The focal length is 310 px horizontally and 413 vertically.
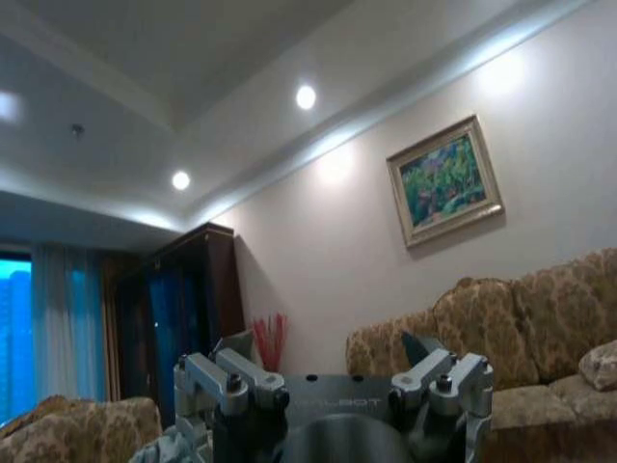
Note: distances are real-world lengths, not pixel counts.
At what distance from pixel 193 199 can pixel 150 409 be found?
2215mm

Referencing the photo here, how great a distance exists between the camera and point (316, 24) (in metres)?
2.271

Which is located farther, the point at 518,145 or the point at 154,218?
the point at 154,218

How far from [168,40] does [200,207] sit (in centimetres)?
191.7

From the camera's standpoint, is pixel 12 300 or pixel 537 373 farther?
pixel 12 300

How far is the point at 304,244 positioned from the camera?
128.21 inches

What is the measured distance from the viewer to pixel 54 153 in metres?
2.569

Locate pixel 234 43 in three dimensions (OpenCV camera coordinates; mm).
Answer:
(-581, -1102, 2371)

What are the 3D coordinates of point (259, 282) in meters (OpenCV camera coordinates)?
(-0.564, 0.368, 3.438)

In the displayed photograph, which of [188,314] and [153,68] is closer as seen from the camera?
[153,68]

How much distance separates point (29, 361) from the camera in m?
3.049

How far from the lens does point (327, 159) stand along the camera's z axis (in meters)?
3.241

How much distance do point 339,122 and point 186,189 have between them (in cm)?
183.7

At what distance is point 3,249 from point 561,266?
484.3 cm

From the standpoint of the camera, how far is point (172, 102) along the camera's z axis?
267.9 cm

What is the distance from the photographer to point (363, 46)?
255.3cm

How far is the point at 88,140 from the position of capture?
8.384ft

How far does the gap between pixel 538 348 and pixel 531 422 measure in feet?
2.252

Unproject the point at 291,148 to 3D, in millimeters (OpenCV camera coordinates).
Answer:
(-212, -725, 3395)

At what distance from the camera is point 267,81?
258.6cm

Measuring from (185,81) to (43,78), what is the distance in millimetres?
895
